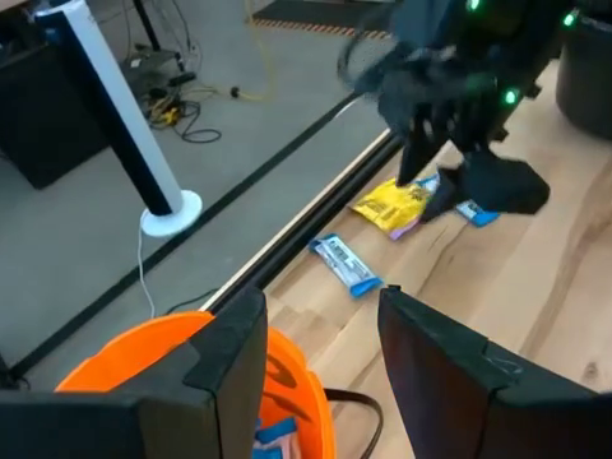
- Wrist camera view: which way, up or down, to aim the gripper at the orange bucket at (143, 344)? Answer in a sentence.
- In the wrist camera frame, the gripper points at the orange bucket at (143, 344) by going down.
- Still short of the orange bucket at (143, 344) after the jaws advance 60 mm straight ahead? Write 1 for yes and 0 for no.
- 1
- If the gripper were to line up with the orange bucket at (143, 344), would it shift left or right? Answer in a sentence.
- In this image, the orange bucket at (143, 344) sits on the gripper's left.
